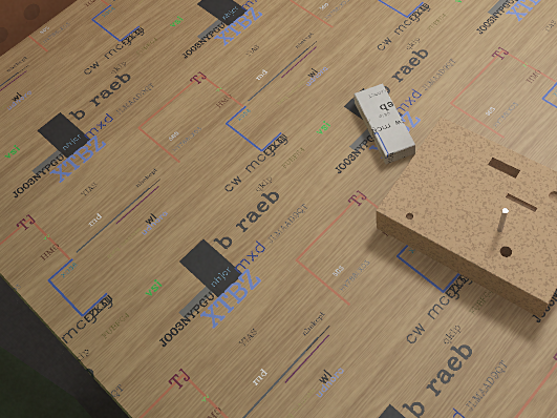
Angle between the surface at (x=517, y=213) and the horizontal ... 0°
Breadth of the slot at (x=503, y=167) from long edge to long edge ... 1.1 cm
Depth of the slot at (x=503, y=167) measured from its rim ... 1.6 cm
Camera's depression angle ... 61°
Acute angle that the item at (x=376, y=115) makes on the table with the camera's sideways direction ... 71°
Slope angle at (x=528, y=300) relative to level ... 90°
